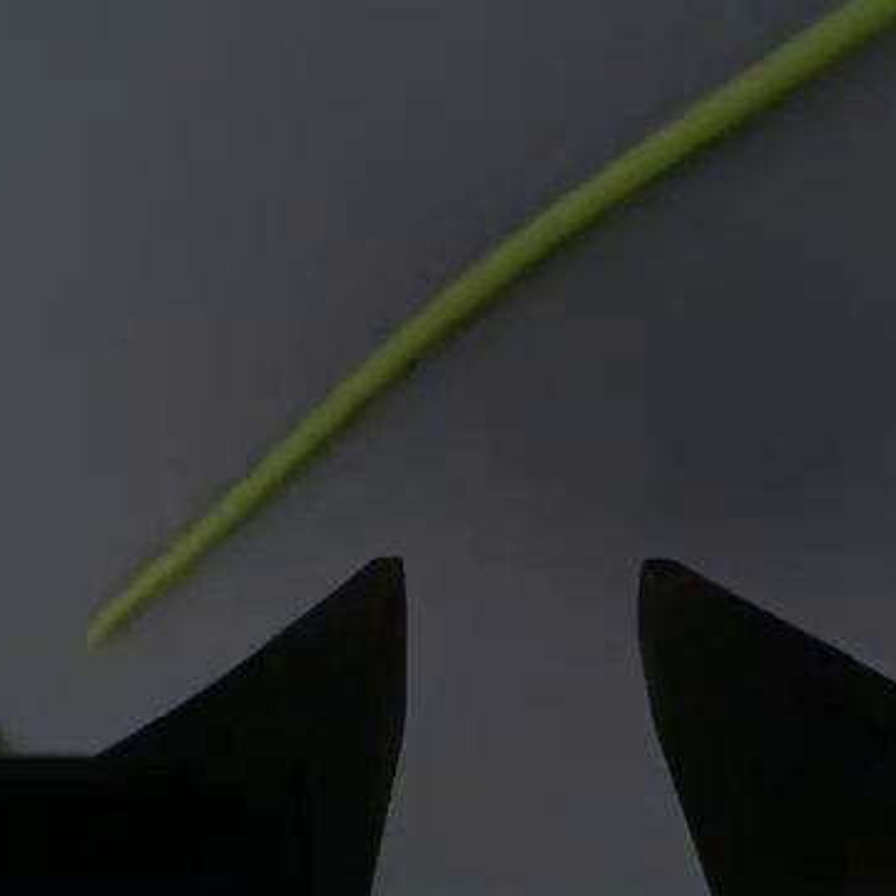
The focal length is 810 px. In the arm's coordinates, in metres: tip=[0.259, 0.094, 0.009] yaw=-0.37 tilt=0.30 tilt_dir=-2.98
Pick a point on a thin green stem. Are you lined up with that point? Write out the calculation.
Thin green stem: pixel (471, 275)
Going straight down, the gripper lands at: (553, 510)
Gap right in the image ≈ -0.014 m
Gap up in the image ≈ 0.035 m
Image right, in the arm's axes = (cos(yaw), sin(yaw)) = (cos(-0.37), sin(-0.37)) = (0.932, -0.362)
Image up, in the arm's axes = (-sin(yaw), cos(yaw)) = (0.362, 0.932)
Move = gap right × image right + gap up × image up = -0.014 × (0.932, -0.362) + 0.035 × (0.362, 0.932) = (0.000, 0.038) m
New position = tip + move = (0.259, 0.094) + (0.000, 0.038) = (0.259, 0.132) m
Length of the move = √(0.000² + 0.038²) = 0.038 m
Lined up (within 0.02 m)? 0.038 ≥ 0.02, so no
